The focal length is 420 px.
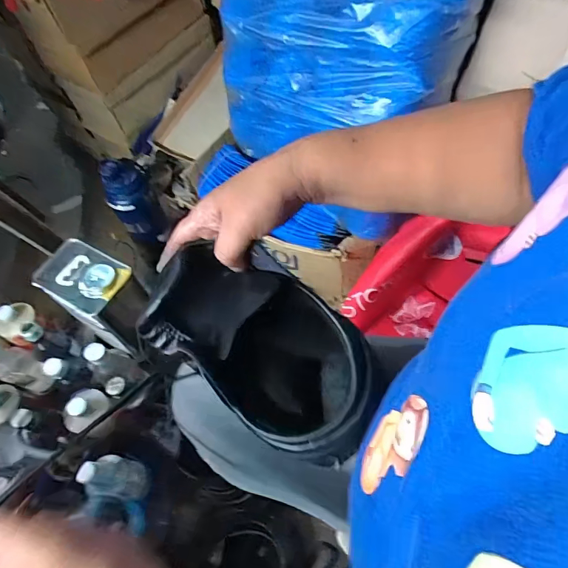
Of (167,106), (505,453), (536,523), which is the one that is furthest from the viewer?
(167,106)

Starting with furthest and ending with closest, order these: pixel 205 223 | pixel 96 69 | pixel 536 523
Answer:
1. pixel 96 69
2. pixel 205 223
3. pixel 536 523

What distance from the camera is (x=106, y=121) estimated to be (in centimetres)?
91.7

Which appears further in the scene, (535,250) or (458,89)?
(458,89)

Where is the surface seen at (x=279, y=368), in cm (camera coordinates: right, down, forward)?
(-0.4, 7.2, 35.8)

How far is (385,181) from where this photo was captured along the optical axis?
328 mm

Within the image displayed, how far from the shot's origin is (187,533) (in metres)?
0.69

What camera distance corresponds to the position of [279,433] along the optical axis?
1.044 feet

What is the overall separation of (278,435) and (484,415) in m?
0.17

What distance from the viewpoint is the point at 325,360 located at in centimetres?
35.9

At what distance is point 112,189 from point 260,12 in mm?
399

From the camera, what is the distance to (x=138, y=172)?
0.80 metres

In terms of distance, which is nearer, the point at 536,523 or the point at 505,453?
the point at 536,523

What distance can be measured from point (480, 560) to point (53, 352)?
811mm

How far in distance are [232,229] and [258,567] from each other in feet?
1.98

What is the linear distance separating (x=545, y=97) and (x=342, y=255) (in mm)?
449

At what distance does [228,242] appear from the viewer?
12.87 inches

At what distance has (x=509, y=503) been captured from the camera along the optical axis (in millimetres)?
163

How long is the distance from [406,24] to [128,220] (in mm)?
610

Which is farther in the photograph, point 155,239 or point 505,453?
point 155,239

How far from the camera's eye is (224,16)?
0.64 meters

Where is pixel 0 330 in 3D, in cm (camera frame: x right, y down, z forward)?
(-54.0, 8.8, 79.2)

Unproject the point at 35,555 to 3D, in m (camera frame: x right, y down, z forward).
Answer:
(-0.140, 0.153, 0.234)
